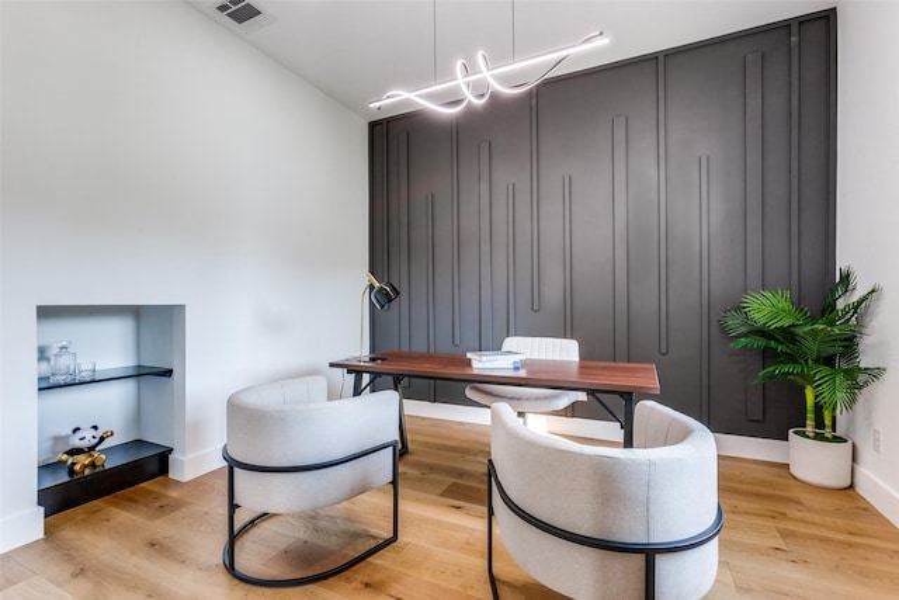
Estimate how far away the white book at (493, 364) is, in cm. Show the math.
Endpoints: (471, 365), (521, 365)
True size ≈ 26.4 cm
Size in pixels = 521 − 471 = 50 px
Focal length ≈ 420 px
Depth = focal length × true size / size in pixels = 420 × 26.4 / 50 = 221.8 cm
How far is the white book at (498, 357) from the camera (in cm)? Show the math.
Endpoints: (466, 357), (522, 355)
True size ≈ 30.0 cm
Size in pixels = √((522 − 466)² + (357 − 355)²) = 56 px
Depth = focal length × true size / size in pixels = 420 × 30.0 / 56 = 225.0 cm
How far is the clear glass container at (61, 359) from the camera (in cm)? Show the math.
Endpoints: (64, 341), (62, 383)
True size ≈ 22.2 cm
Size in pixels = √((64 − 62)² + (383 − 341)²) = 42 px
Depth = focal length × true size / size in pixels = 420 × 22.2 / 42 = 222.0 cm
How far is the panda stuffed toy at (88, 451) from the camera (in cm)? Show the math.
Endpoints: (58, 458), (106, 458)
True size ≈ 26.3 cm
Size in pixels = 106 − 58 = 48 px
Depth = focal length × true size / size in pixels = 420 × 26.3 / 48 = 230.1 cm
